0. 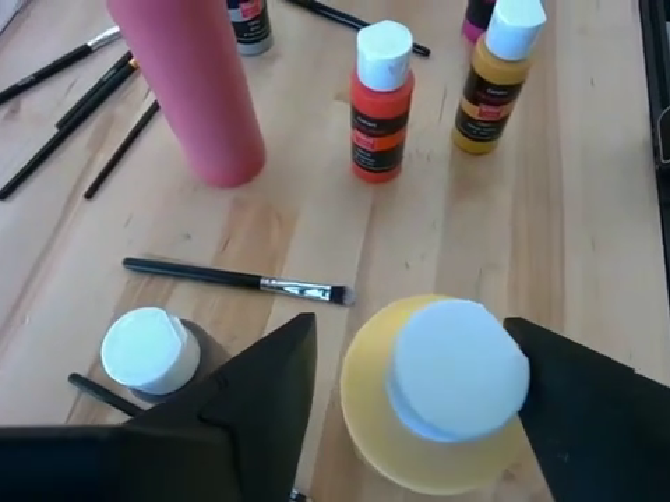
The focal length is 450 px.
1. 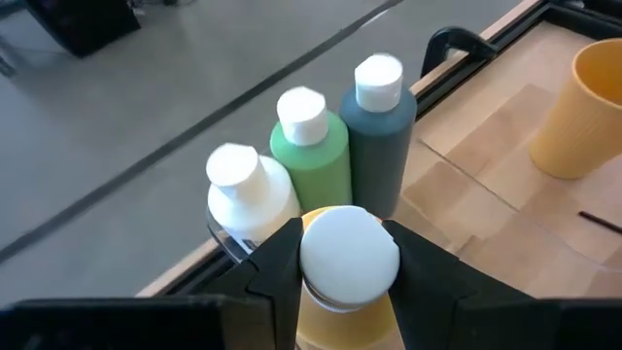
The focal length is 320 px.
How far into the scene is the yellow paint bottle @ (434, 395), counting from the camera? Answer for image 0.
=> about 8.5 centimetres
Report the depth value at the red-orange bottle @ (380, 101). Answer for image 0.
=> about 23.0 centimetres
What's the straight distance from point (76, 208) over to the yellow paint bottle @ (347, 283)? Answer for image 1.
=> about 172.8 centimetres
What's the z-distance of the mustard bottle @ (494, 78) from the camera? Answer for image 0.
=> about 24.3 centimetres
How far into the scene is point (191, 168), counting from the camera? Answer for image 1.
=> about 145.6 centimetres
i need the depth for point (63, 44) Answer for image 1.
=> about 197.4 centimetres
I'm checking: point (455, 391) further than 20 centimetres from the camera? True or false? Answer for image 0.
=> false
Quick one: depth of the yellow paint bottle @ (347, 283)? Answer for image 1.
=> about 8.1 centimetres
